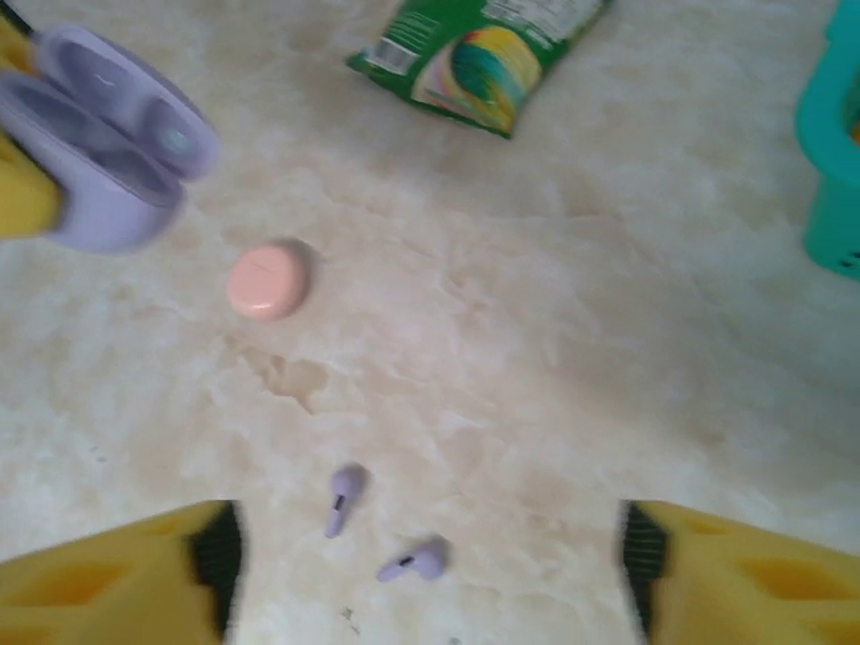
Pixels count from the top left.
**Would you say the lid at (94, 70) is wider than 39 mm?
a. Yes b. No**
b.

